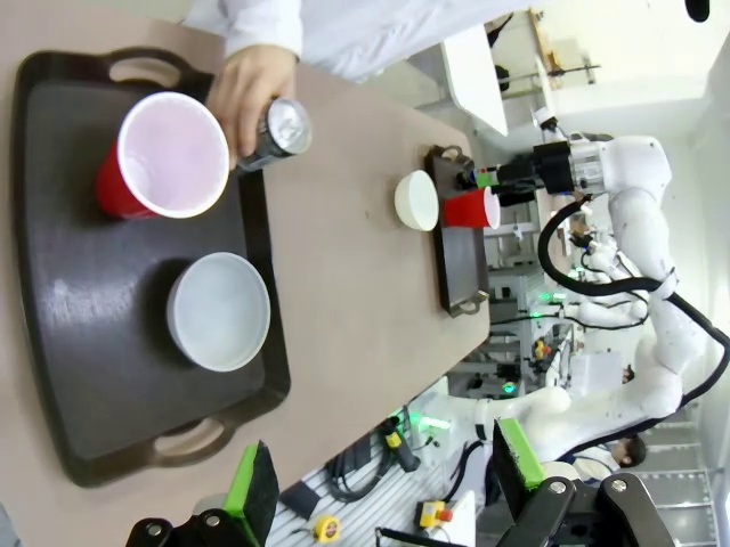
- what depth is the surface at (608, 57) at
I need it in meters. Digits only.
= 3.69
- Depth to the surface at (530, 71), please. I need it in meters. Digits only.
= 4.09
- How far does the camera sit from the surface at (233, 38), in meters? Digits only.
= 0.37
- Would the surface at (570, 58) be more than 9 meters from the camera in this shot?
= No.
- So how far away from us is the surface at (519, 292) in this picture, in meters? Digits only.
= 2.30
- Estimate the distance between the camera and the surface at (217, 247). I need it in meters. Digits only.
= 0.43
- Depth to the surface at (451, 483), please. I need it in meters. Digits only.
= 1.27
